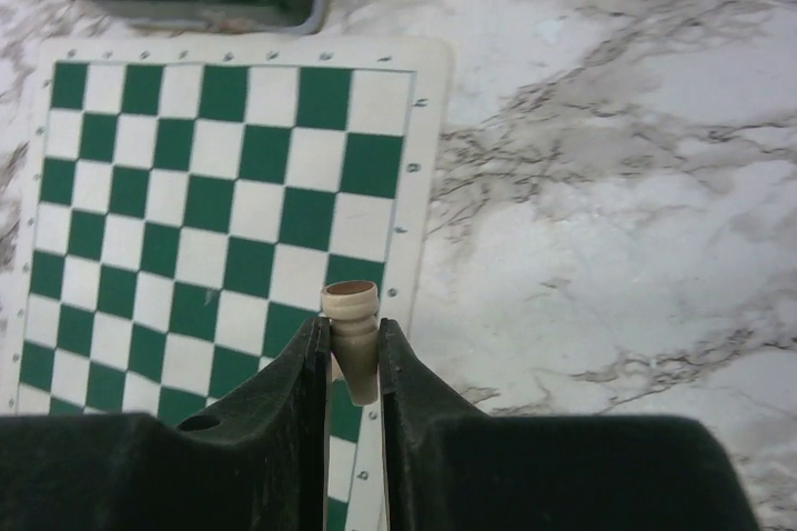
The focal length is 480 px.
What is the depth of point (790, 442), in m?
0.22
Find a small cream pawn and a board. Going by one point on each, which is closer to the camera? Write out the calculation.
Small cream pawn: at (349, 298), depth ≈ 14.1 cm
Board: at (228, 176), depth ≈ 32.1 cm
Depths: 14.1 < 32.1
Closer to the camera: small cream pawn
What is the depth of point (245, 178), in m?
0.32
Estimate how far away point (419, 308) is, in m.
0.28
